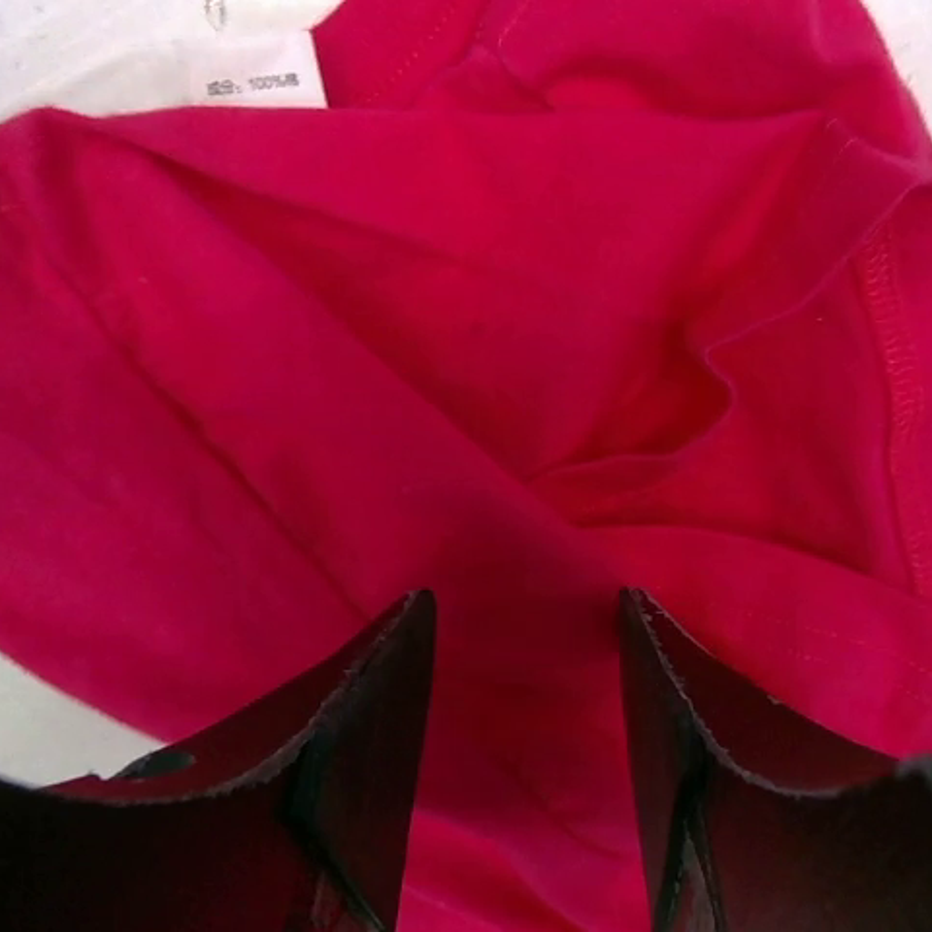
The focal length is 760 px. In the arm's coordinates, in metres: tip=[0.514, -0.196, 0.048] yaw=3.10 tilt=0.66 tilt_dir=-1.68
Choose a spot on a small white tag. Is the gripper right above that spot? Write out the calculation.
Small white tag: pixel (232, 68)
Where the gripper would land: (527, 579)
Offset right in the image ~ -0.059 m
Offset up in the image ~ 0.104 m
Image right, in the arm's axes = (cos(yaw), sin(yaw)) = (cos(3.10), sin(3.10)) = (-0.999, 0.042)
Image up, in the arm's axes = (-sin(yaw), cos(yaw)) = (-0.042, -0.999)
Move = offset right * image right + offset up * image up = -0.059 * (-0.999, 0.042) + 0.104 * (-0.042, -0.999) = (0.055, -0.106) m
Goal = tip + move = (0.514, -0.196) + (0.055, -0.106) = (0.569, -0.302) m
Length of the move = sqrt(0.055**2 + (-0.106)**2) = 0.119 m
Lined up (within 0.02 m)? 0.119 >= 0.02, so no
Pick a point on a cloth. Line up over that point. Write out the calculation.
Cloth: pixel (610, 296)
Where the gripper would land: (527, 579)
Offset right in the image ~ 0.018 m
Offset up in the image ~ 0.058 m
Image right, in the arm's axes = (cos(yaw), sin(yaw)) = (cos(3.10), sin(3.10)) = (-0.999, 0.042)
Image up, in the arm's axes = (-sin(yaw), cos(yaw)) = (-0.042, -0.999)
Move = offset right * image right + offset up * image up = 0.018 * (-0.999, 0.042) + 0.058 * (-0.042, -0.999) = (-0.020, -0.057) m
Goal = tip + move = (0.514, -0.196) + (-0.020, -0.057) = (0.494, -0.253) m
Length of the move = sqrt((-0.020)**2 + (-0.057)**2) = 0.060 m
Already lined up (within 0.02 m)? 0.060 >= 0.02, so no
